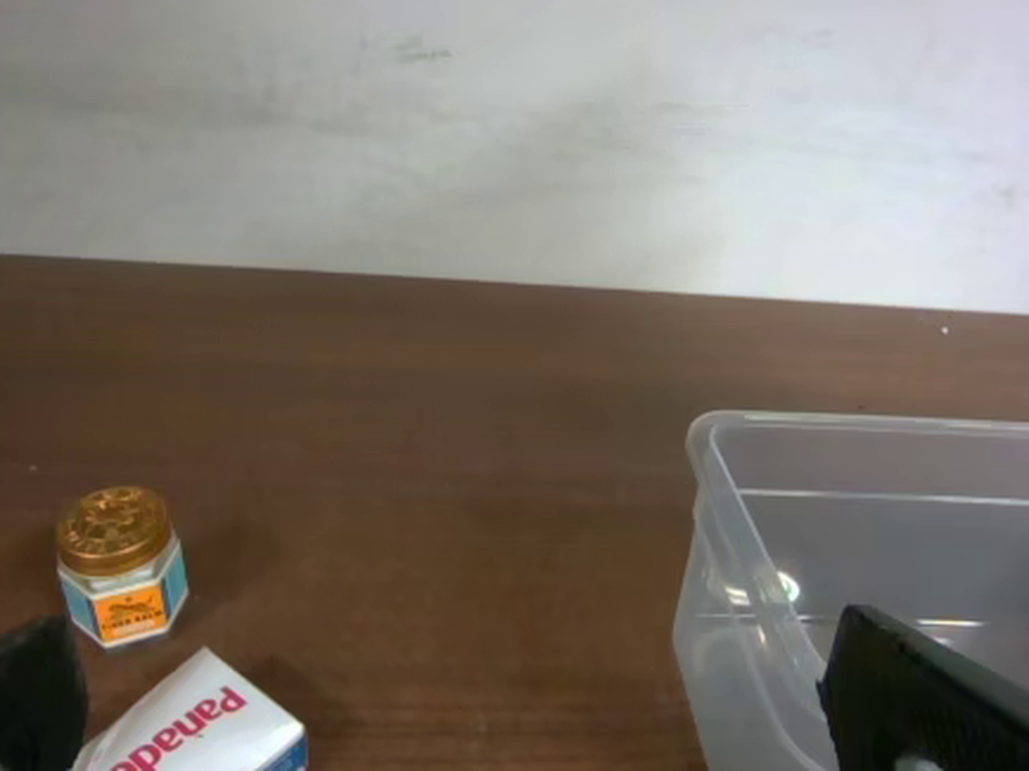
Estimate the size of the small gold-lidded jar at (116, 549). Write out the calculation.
Real size ≈ 5.7 cm
Endpoints: (101, 492), (140, 639)
Apparent size = √((140 − 101)² + (639 − 492)²) = 152 px
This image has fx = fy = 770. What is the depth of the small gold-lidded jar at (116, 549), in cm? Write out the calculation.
Depth = focal length × real size ÷ apparent size = 770 × 5.7 ÷ 152 = 28.9 cm
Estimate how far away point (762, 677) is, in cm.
21.1
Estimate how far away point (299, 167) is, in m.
0.59
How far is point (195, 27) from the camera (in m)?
0.54
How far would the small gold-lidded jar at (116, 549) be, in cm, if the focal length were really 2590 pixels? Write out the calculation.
Depth = focal length × real size ÷ apparent size = 2590 × 5.7 ÷ 152 = 97.1 cm
